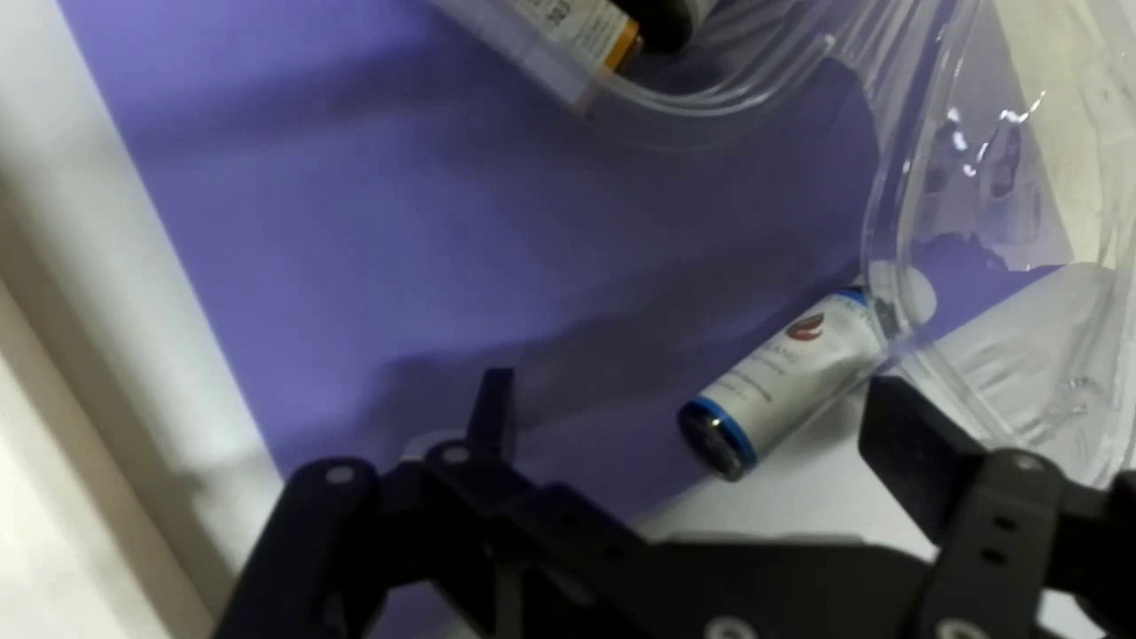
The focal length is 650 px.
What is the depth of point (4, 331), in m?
0.129
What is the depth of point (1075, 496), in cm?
11.4
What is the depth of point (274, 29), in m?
0.152
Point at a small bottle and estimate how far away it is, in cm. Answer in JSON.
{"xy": [806, 365], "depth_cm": 16.9}
